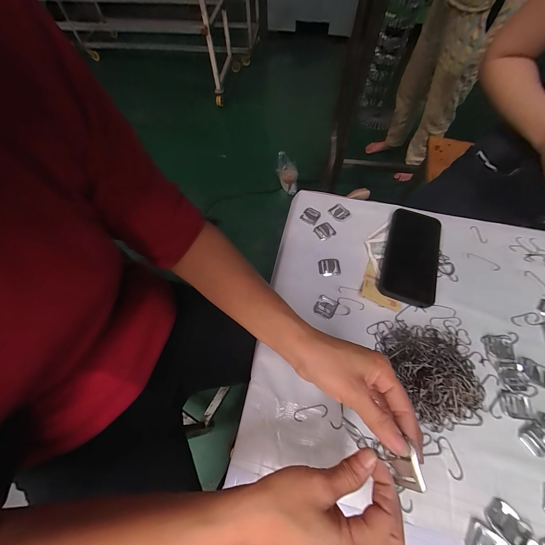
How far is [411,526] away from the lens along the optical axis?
0.27 meters

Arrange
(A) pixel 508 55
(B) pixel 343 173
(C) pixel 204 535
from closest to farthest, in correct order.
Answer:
(C) pixel 204 535 < (A) pixel 508 55 < (B) pixel 343 173

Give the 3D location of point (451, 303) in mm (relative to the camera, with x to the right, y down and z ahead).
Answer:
(274, 48, 380)

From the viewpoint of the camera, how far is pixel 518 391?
1.059 feet

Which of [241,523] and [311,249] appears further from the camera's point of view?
[311,249]

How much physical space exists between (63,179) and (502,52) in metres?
0.74

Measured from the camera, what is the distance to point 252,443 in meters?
0.30

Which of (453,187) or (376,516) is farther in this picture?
(453,187)

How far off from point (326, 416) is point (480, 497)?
181mm

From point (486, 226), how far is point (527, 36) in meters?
0.34

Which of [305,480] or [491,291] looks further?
[491,291]

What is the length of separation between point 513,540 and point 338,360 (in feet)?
0.94

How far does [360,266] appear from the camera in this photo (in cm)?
40.3

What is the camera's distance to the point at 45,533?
179 millimetres

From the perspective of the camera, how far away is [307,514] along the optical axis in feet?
0.55

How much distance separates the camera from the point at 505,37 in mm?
451

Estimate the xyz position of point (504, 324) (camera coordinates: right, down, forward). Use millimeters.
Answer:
(341, 77, 364)

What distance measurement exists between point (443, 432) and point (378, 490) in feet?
0.58

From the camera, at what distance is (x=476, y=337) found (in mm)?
356

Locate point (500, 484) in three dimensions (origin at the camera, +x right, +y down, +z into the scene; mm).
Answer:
(259, 240, 282)

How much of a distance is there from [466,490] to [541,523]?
76 millimetres

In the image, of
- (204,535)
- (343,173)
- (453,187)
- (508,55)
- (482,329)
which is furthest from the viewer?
(343,173)

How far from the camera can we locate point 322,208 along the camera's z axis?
0.45m
